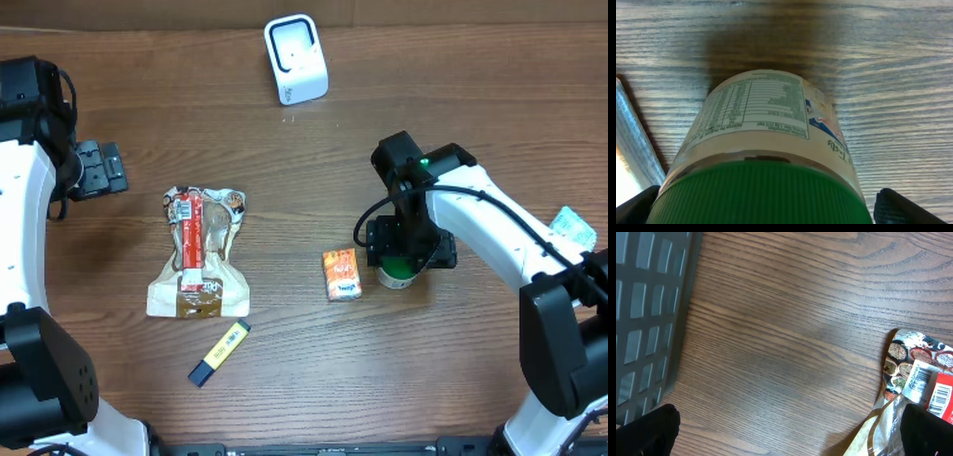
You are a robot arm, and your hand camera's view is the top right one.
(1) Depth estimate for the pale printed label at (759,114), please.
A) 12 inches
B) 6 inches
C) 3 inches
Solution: C
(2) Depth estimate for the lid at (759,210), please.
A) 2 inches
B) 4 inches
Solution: A
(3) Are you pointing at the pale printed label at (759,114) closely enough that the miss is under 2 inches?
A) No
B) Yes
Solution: B
